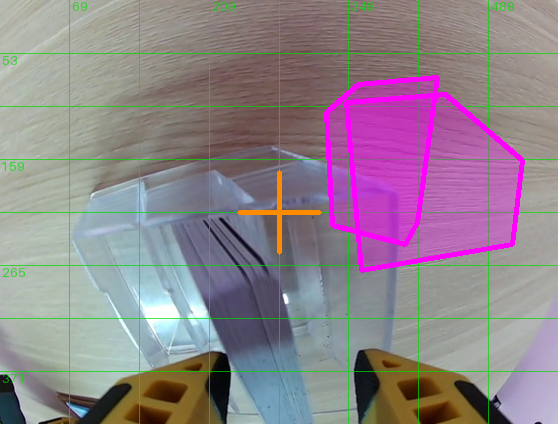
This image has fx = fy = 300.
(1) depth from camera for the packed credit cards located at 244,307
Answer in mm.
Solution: 76 mm
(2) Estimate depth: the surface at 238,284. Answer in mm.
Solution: 74 mm
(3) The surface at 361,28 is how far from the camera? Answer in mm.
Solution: 104 mm
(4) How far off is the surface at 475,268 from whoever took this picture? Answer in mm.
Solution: 168 mm
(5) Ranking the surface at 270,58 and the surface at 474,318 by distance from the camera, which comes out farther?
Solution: the surface at 474,318
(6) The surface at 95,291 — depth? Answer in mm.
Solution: 138 mm
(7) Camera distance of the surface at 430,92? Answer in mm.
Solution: 119 mm
